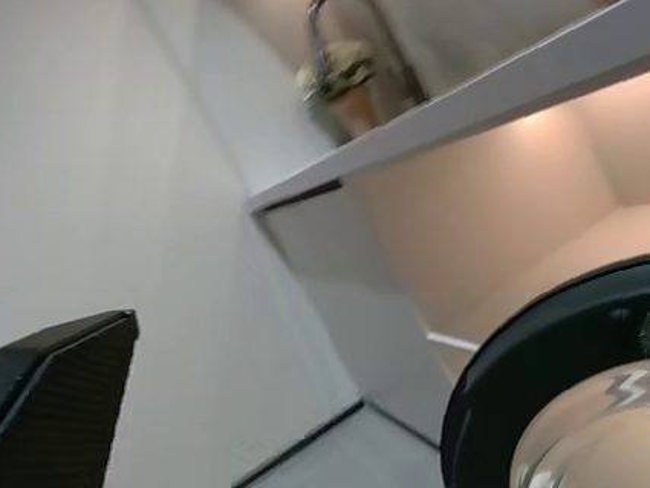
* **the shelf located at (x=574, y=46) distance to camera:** 17 inches
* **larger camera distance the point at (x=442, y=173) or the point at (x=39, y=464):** the point at (x=442, y=173)
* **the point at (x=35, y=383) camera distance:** 3 inches
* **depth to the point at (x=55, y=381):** 3 inches
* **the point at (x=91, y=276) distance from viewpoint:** 63 inches
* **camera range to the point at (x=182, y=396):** 67 inches
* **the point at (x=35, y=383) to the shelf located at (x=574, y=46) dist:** 18 inches
